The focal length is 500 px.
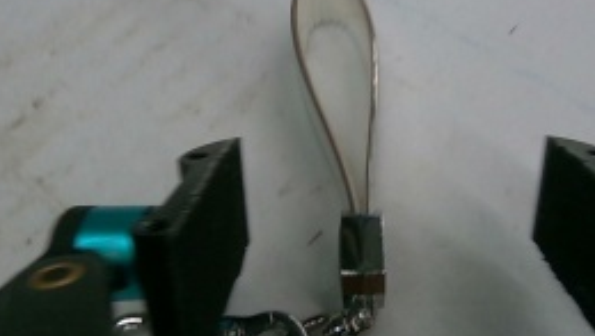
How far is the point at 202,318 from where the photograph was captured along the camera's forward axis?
0.067m

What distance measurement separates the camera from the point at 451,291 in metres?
0.103

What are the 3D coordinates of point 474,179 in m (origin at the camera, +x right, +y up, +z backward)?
(0.043, -0.003, -0.118)

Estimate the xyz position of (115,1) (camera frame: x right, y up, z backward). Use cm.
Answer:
(-5.4, 5.0, -16.0)

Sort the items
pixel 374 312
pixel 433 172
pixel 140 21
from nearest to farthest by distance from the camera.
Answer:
pixel 374 312, pixel 433 172, pixel 140 21

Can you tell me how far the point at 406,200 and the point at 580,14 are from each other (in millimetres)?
86

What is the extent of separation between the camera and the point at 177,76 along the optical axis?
0.459 ft

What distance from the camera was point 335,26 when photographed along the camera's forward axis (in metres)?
0.147

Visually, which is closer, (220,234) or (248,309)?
(220,234)

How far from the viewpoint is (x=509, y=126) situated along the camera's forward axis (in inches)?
4.93

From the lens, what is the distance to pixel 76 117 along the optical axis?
5.29 inches

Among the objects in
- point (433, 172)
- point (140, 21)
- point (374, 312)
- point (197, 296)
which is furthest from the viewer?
point (140, 21)

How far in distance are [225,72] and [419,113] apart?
0.175 ft

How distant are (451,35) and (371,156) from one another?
5.0 cm

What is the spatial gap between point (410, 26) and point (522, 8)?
0.118 feet

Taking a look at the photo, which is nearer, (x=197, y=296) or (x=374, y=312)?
(x=197, y=296)

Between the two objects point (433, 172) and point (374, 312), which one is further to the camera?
point (433, 172)

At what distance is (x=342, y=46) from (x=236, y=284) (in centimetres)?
7.4

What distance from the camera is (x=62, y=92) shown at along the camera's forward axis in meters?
0.140

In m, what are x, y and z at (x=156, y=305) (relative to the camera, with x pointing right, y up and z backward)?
(-0.017, -0.017, -0.062)

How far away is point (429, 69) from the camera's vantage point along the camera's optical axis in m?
0.138

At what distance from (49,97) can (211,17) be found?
0.162 feet

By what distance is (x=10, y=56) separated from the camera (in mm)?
150
